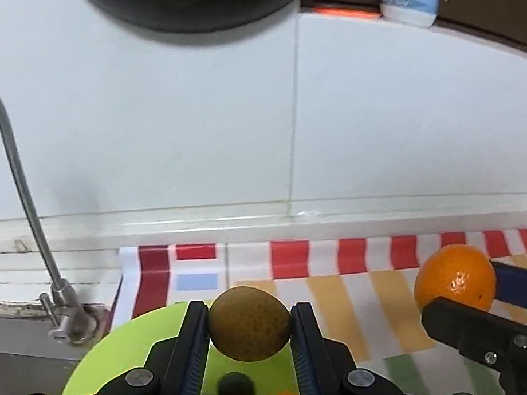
Query: To touch the yellowish fruit at x=248, y=323, would the camera have to travel farther than the curved faucet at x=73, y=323 is from it?
Result: No
Query: Is it false that the curved faucet is closer to the camera than the yellowish fruit at x=248, y=323?
Result: Yes
Query: The arm sets a ruler down so it separates the yellowish fruit at x=248, y=323 from the curved faucet. Which side of the ruler is the curved faucet on in the image, right or left?
Result: Left
Query: Sweeping across the picture rightward, which of the curved faucet or the yellowish fruit at x=248, y=323 gets touched last?
Result: The yellowish fruit
